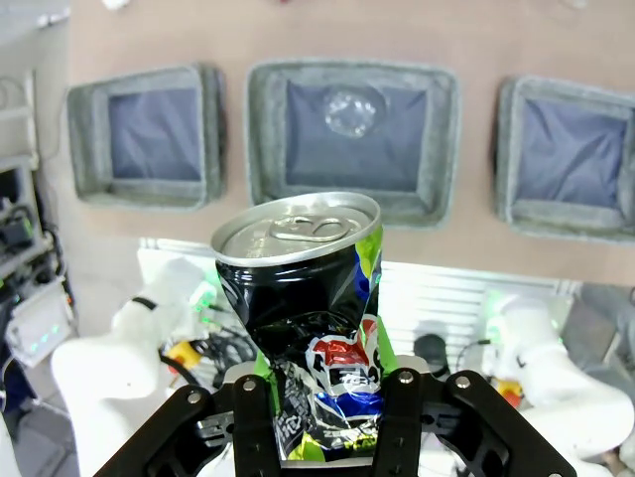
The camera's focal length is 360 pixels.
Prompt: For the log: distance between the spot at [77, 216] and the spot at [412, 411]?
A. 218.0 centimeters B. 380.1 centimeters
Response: A

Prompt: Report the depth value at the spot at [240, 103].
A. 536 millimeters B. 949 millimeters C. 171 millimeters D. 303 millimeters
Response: A

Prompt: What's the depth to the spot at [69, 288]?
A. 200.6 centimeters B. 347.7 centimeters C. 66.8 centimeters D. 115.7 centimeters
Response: A

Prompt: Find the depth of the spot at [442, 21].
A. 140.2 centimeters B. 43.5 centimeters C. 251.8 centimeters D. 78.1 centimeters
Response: B

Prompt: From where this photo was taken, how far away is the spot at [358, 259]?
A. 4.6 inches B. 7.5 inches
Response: A

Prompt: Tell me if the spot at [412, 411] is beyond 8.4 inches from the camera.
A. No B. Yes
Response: A

